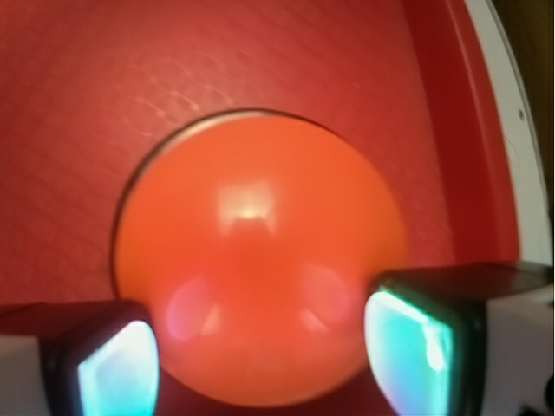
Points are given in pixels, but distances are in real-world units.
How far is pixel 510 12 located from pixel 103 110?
18.4 centimetres

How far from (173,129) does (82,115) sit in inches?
1.14

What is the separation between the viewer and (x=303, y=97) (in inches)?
3.94

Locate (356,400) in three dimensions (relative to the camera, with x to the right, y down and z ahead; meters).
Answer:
(0.033, 0.067, 0.098)

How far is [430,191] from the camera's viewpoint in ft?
0.35

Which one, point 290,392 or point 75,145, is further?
point 75,145

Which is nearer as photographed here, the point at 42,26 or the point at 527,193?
the point at 42,26

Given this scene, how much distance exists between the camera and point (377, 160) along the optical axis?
10.5 centimetres

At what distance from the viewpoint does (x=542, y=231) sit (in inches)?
4.77

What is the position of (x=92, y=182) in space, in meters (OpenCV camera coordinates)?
(-0.054, -0.009, 0.089)

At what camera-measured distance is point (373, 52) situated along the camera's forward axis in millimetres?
104

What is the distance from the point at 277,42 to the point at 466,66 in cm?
6.5

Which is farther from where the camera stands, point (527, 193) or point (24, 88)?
point (527, 193)

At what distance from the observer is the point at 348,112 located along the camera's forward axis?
0.10 meters

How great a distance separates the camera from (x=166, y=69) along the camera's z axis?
0.09m

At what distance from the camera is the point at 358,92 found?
10.3 cm

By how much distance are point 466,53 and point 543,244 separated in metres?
0.10

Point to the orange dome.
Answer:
[256,261]
